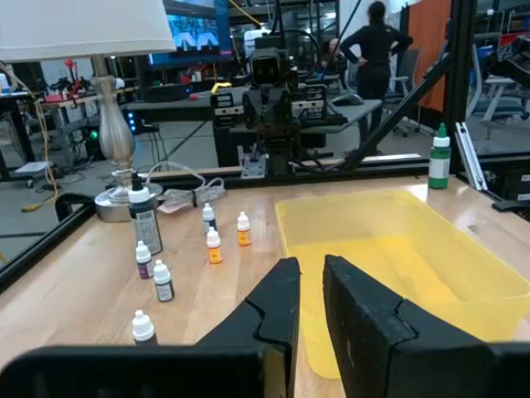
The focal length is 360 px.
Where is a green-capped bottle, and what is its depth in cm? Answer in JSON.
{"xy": [441, 150], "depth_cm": 64.5}
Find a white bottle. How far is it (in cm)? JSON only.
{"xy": [144, 330], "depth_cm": 32.4}
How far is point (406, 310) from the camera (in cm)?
7.0
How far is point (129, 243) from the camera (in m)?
0.553
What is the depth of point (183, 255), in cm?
50.6
